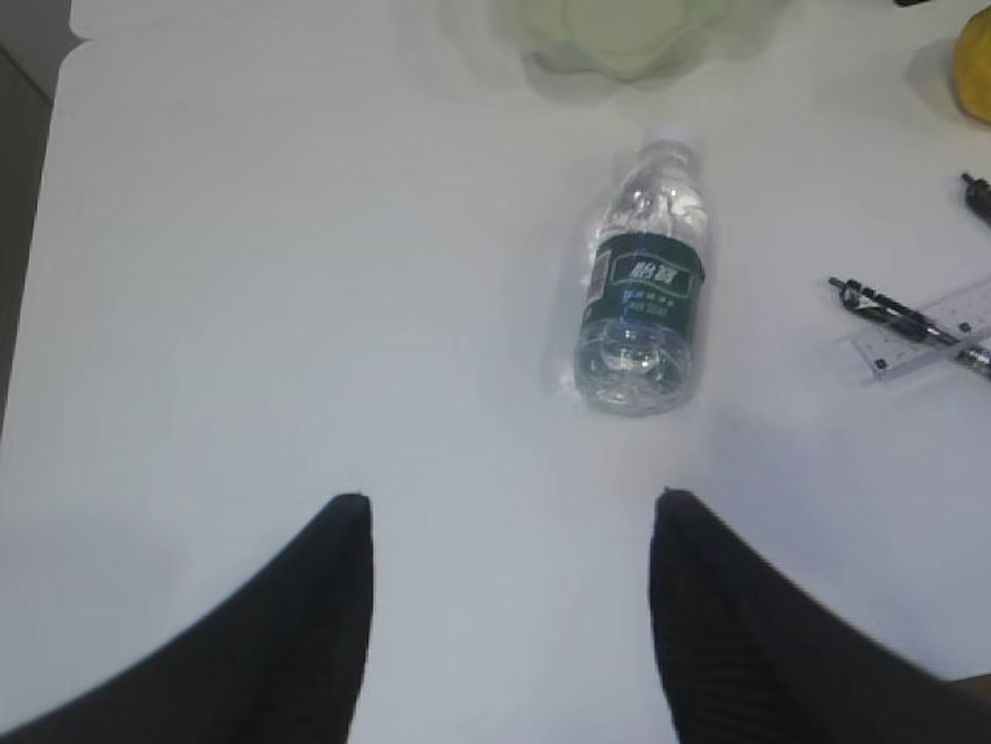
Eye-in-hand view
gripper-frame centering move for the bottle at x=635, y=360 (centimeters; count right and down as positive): 6.6, 7.1
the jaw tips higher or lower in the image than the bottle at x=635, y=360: lower
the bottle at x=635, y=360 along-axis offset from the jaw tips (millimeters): 254
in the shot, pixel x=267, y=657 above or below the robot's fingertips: below
